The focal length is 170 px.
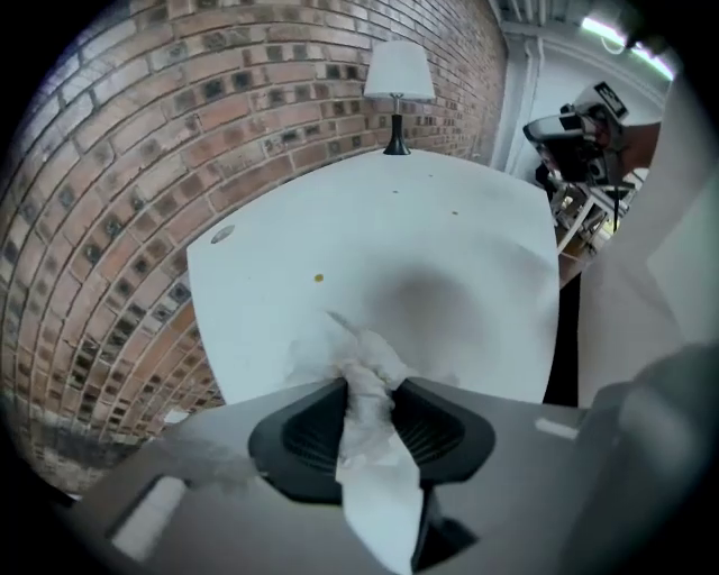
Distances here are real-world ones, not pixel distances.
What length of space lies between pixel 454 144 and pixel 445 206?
1312 mm

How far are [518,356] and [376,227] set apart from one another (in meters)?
0.219

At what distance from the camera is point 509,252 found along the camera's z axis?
0.180 meters

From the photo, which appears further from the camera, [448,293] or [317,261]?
[317,261]

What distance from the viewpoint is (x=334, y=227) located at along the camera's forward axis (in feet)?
0.770

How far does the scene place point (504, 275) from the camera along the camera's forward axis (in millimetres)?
161

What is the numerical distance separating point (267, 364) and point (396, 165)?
1.710ft

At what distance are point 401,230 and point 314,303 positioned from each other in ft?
0.480

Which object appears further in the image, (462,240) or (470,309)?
(462,240)

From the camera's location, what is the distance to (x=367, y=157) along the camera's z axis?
47.2 cm

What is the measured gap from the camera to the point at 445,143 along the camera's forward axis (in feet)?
2.804

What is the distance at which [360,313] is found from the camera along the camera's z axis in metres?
0.152

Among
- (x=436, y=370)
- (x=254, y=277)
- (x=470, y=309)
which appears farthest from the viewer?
(x=254, y=277)

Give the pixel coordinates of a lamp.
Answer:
(399, 73)

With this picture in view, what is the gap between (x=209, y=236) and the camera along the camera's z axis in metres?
0.287

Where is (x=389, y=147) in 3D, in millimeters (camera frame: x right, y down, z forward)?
(85, -500, 473)

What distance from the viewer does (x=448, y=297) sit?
153 millimetres

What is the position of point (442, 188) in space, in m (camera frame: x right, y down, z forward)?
(0.157, -0.213, 0.294)

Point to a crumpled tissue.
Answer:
(365, 365)
